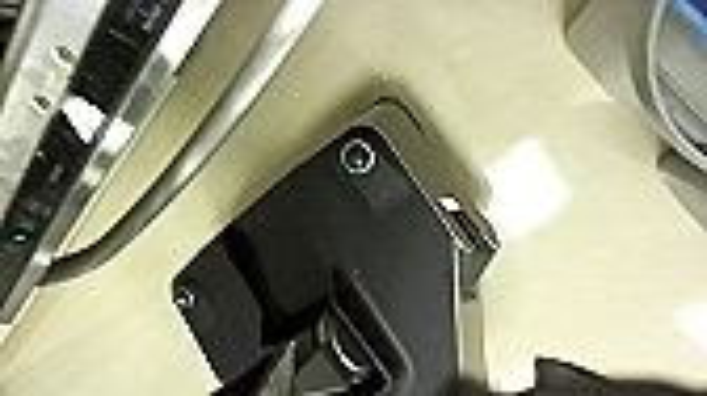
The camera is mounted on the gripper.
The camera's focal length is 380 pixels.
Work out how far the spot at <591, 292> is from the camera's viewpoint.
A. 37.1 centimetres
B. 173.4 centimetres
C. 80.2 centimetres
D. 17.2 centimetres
C
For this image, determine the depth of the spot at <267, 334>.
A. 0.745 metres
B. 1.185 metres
A
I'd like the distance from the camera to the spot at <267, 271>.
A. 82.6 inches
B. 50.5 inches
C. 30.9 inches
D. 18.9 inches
C
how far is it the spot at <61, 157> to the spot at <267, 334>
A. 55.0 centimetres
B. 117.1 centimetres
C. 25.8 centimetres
A
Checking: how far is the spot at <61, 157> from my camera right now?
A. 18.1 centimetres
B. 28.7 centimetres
B
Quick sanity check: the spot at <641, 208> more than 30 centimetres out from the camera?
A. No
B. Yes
B
